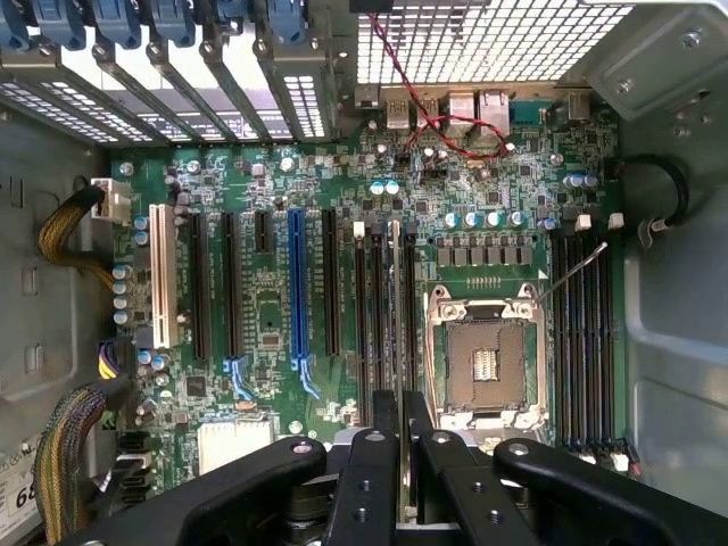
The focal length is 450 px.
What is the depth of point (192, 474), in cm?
28.1
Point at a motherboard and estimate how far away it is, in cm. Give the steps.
Position in the image: (297, 281)
Opposite edges: (114, 315), (620, 272)
Size in the image = √((620 − 114)² + (315 − 272)²) = 508 px
True size ≈ 31.8 cm
Depth = focal length × true size ÷ size in the image = 450 × 31.8 ÷ 508 = 28.2 cm
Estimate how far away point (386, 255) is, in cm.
28.0
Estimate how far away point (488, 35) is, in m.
0.194
